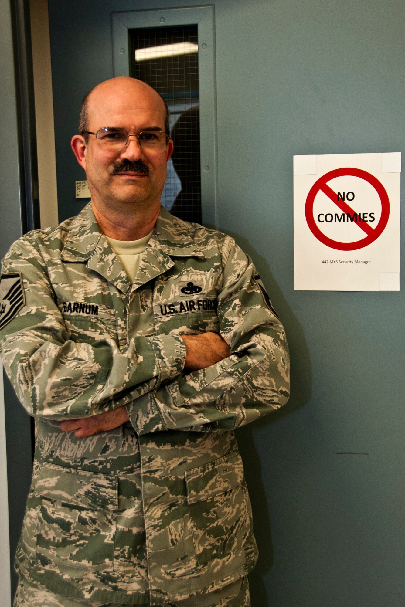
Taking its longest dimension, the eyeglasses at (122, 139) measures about 5.5 inches.
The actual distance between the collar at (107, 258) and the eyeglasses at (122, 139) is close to 7.5 inches.
